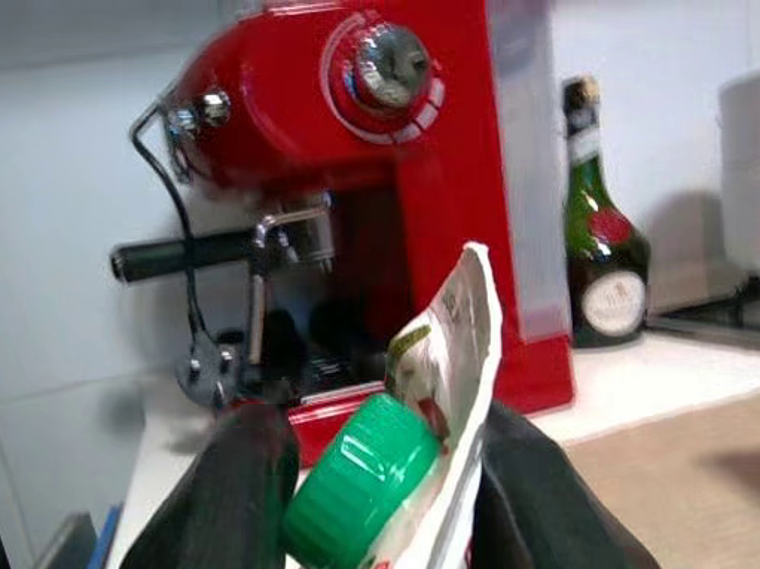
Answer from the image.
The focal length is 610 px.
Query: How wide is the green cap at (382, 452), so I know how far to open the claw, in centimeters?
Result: about 1 centimeter
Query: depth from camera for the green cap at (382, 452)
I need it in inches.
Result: about 3 inches
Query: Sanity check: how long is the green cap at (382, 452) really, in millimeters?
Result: about 25 millimeters
